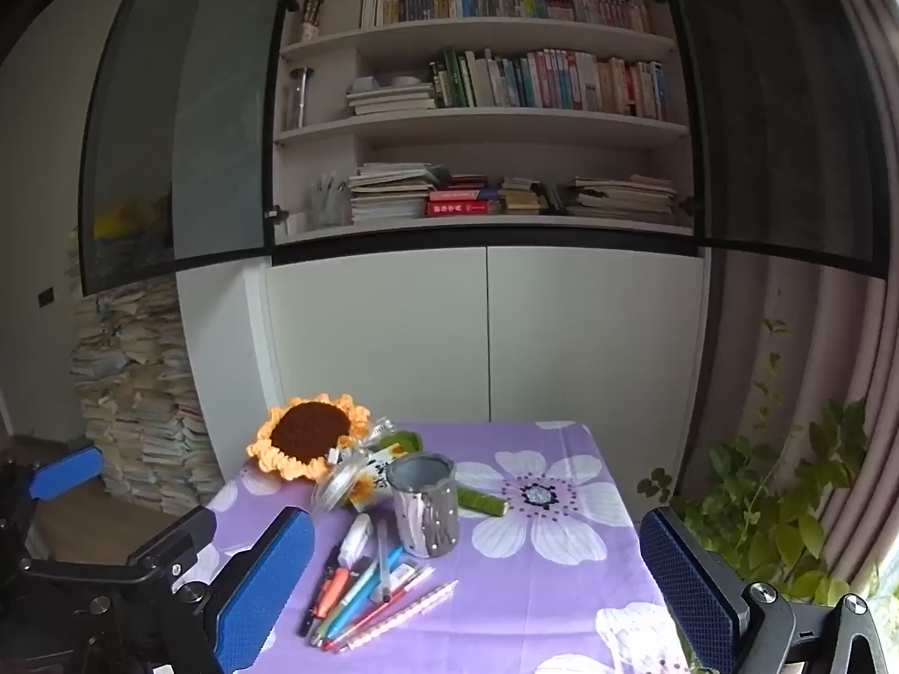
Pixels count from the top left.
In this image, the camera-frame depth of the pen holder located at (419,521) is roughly 377 millimeters.
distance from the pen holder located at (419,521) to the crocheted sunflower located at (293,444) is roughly 263 millimeters
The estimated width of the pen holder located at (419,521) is 64 millimeters.
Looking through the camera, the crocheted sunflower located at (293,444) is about 523 millimeters away.
